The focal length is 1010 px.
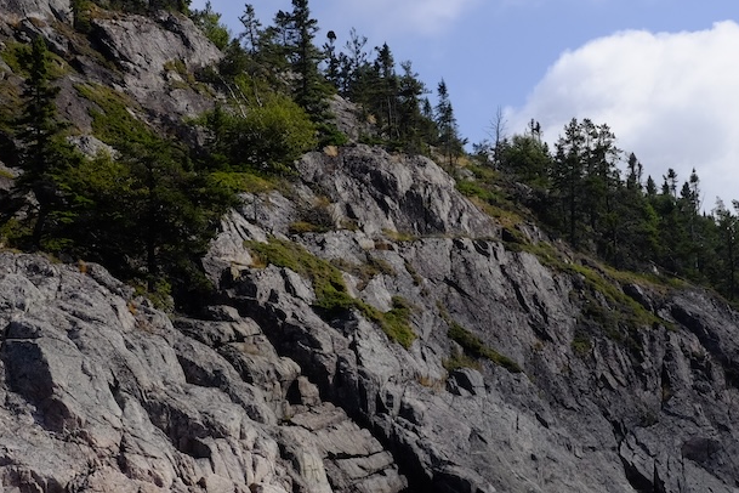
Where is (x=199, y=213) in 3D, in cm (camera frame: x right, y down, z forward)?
(-868, -162, 5484)

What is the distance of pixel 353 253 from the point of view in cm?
6630

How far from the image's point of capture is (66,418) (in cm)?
3679

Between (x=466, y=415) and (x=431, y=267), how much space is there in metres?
17.3

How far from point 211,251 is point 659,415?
32.1m

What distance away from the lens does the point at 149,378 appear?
137 feet

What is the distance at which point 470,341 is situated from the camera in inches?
2494

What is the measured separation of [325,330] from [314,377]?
342 centimetres

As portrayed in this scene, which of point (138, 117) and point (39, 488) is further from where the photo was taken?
point (138, 117)

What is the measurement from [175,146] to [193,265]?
18.2m

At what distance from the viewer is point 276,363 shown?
49.9 metres

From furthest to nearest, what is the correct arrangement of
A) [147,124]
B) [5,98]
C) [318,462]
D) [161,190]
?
1. [147,124]
2. [5,98]
3. [161,190]
4. [318,462]

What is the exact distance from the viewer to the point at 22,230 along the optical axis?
51.7 m

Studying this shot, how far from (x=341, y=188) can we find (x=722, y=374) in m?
32.5

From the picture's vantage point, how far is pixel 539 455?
179 feet

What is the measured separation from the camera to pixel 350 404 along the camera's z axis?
50.0 m

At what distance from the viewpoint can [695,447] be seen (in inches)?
2589

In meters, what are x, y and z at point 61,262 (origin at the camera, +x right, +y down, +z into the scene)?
(-13.82, 0.88, 48.48)

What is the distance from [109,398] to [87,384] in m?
0.93

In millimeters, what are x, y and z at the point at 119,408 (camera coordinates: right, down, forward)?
(-9221, 6116, 38992)

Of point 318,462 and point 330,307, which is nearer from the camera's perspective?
point 318,462

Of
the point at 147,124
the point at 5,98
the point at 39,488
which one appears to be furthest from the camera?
the point at 147,124

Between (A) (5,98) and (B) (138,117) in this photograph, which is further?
(B) (138,117)
